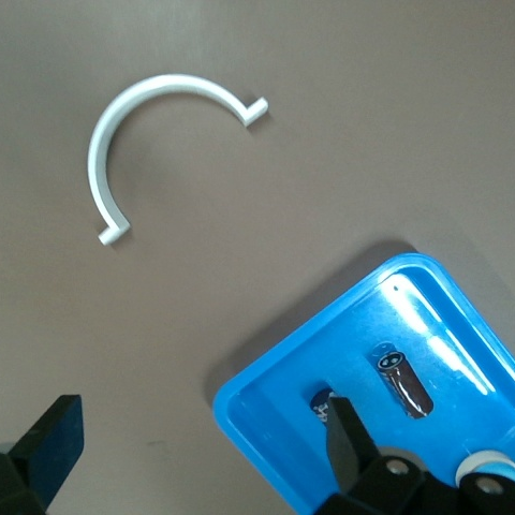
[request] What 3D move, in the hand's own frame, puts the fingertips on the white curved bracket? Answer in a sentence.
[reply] The fingertips will meet the white curved bracket after a gripper-frame move of 5.2 centimetres left, 20.0 centimetres up and 22.1 centimetres forward.
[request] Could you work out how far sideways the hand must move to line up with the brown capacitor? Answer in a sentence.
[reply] To line the gripper up with the brown capacitor, it needs to move 16.8 centimetres right.
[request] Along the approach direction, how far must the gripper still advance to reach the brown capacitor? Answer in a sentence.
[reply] For the fingertips to be even with the brown capacitor, the arm must advance 22.9 centimetres.
